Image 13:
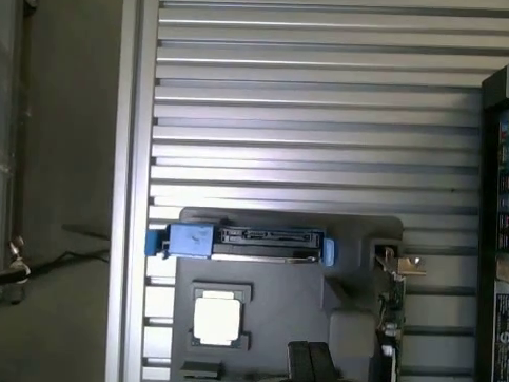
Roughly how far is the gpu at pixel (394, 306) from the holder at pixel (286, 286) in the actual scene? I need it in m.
0.11m
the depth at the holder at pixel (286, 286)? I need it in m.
0.40m
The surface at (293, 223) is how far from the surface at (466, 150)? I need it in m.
0.19m
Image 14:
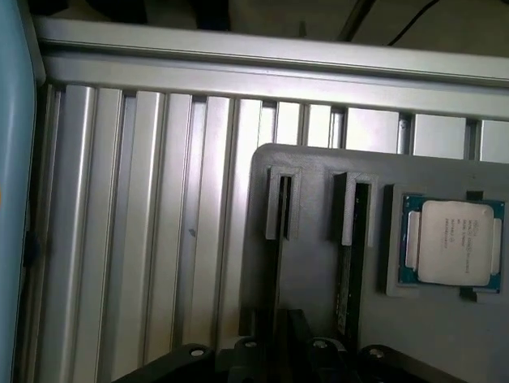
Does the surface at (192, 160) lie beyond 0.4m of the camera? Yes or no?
no
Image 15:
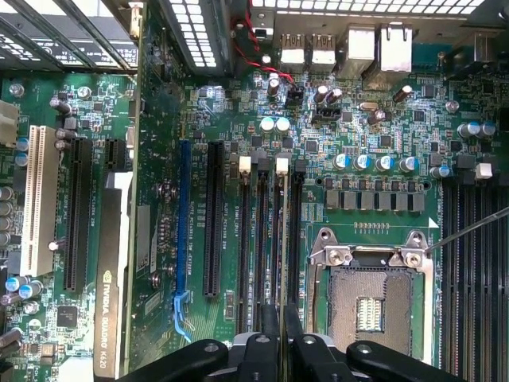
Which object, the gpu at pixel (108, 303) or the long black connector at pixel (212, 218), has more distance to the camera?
the long black connector
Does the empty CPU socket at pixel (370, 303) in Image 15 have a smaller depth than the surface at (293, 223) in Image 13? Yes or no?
yes
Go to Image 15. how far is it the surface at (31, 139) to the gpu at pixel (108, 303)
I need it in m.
0.12m
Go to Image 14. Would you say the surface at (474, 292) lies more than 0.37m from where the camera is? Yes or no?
no
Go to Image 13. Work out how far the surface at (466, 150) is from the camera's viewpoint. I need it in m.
0.40m
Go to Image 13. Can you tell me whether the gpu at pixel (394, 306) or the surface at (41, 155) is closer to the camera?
the gpu at pixel (394, 306)
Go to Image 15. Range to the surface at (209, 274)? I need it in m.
0.19m
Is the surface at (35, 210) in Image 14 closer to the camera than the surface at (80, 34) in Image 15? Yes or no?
no
